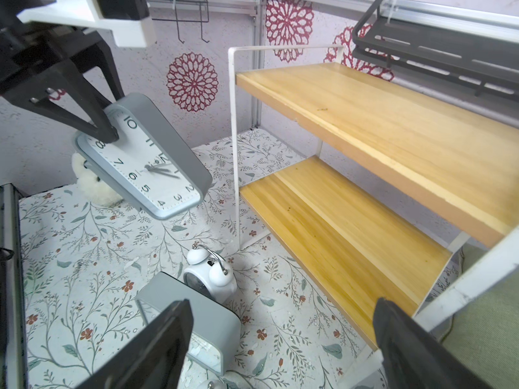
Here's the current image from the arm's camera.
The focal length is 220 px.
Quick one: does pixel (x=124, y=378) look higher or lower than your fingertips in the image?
Lower.
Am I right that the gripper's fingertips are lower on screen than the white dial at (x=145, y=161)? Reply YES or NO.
YES.
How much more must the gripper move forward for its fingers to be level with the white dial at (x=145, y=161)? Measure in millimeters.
Roughly 190 mm.
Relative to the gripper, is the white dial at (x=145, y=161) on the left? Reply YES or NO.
YES.
